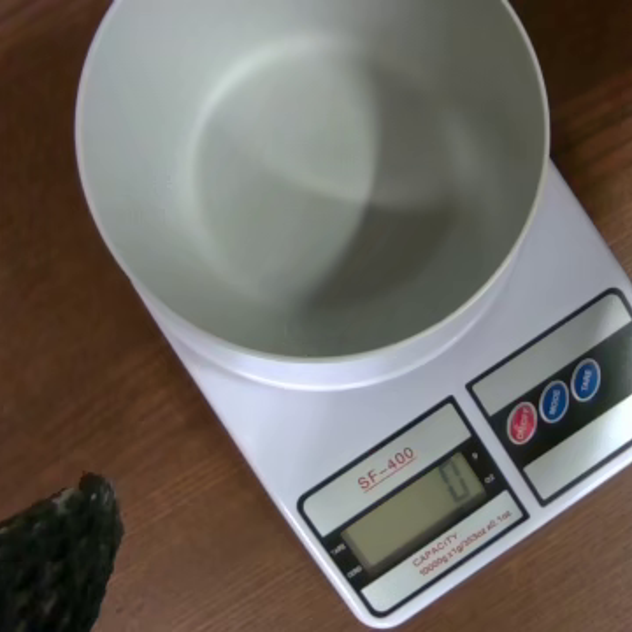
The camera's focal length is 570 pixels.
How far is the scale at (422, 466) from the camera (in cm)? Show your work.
Actual span ≈ 15.1 cm
Edges: (261, 480), (610, 253)
Apparent span = √((610 - 261)² + (480 - 253)²) = 416 px
Distance = focal length · actual span / apparent span = 570 · 15.1 / 416 = 20.7 cm
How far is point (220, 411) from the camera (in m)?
0.201
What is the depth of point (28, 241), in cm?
22.2
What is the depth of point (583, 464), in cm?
21.4
